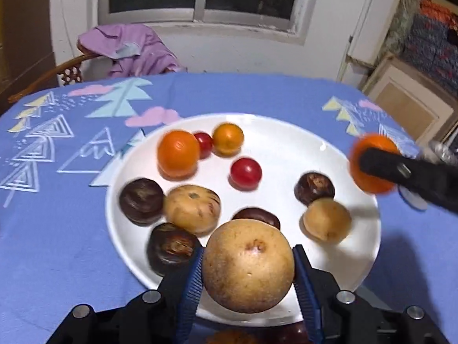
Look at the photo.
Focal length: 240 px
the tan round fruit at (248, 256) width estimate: 4.1 centimetres.
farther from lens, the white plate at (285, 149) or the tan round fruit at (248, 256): The white plate.
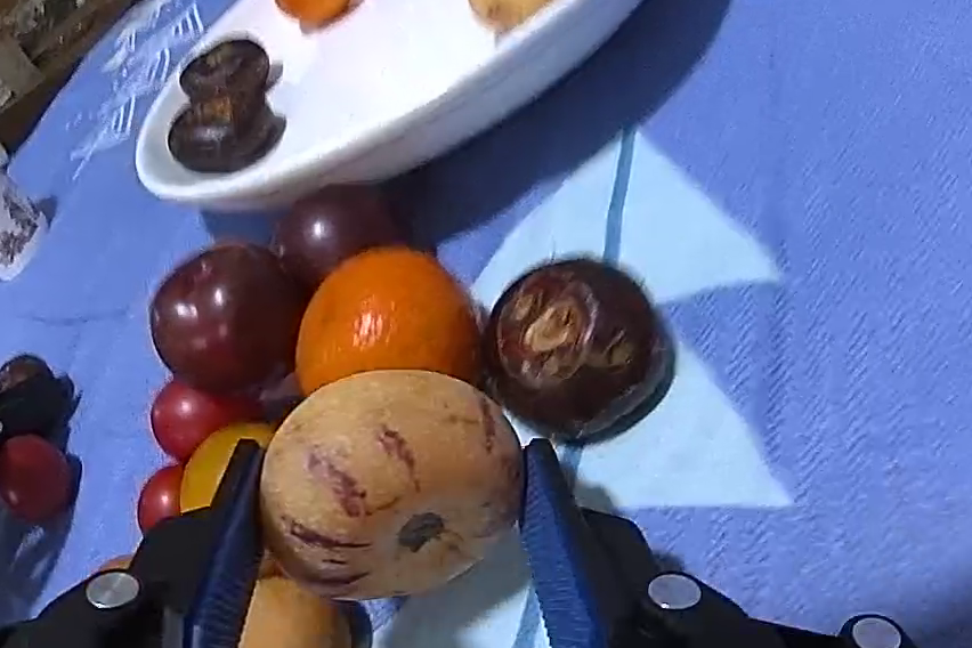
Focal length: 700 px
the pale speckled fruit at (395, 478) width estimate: 4.2 centimetres.
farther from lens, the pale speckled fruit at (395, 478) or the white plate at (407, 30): The white plate.
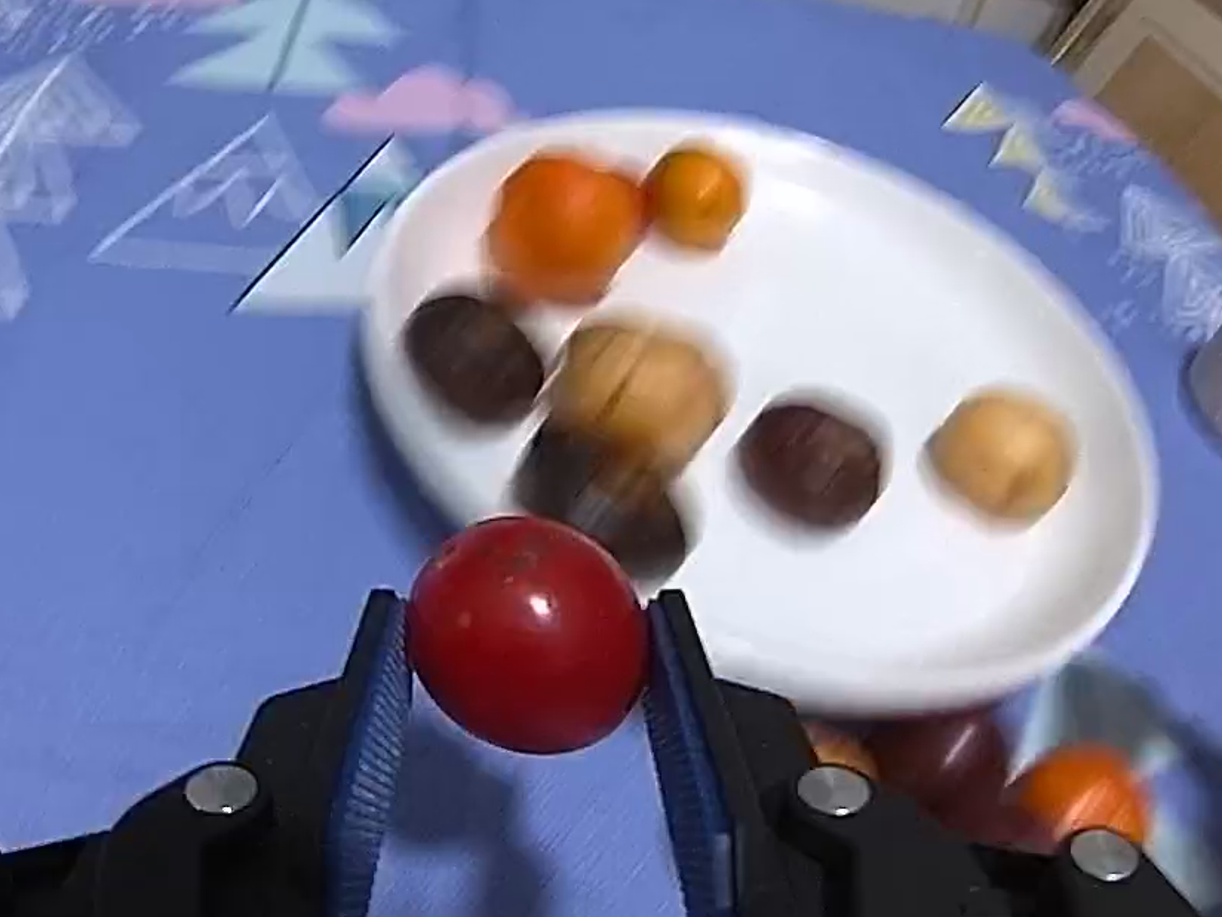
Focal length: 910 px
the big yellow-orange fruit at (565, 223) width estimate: 4.5 centimetres.
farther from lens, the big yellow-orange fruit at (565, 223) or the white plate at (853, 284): The white plate.
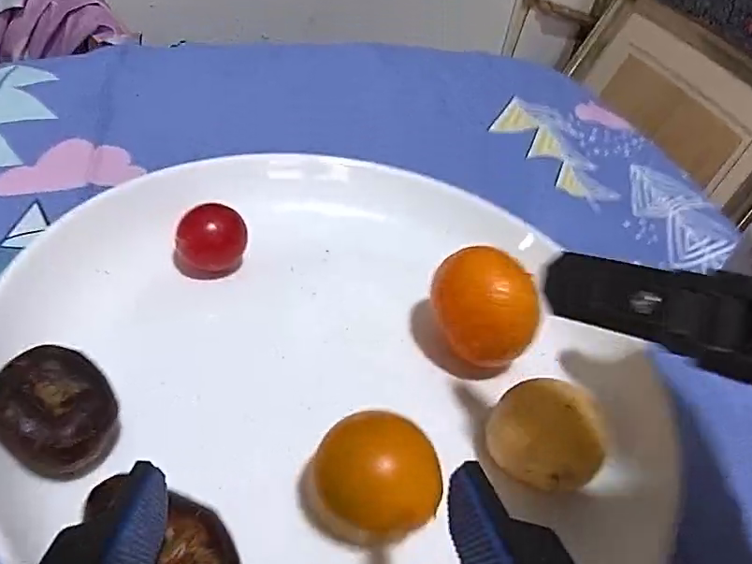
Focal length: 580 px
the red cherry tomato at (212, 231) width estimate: 3.0 centimetres.
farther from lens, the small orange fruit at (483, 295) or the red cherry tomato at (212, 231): The red cherry tomato.
